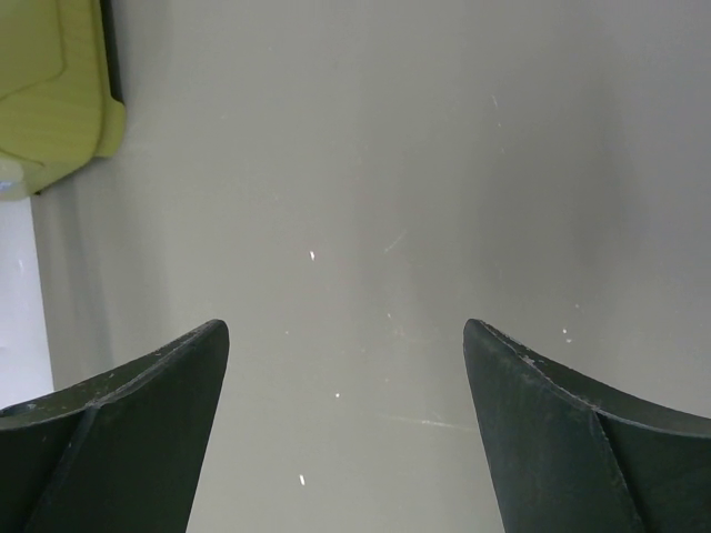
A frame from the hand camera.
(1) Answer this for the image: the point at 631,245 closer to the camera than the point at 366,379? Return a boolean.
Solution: True
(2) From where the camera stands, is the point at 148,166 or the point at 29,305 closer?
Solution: Going with the point at 148,166.
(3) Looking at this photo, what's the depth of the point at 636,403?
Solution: 8.2 centimeters from the camera.
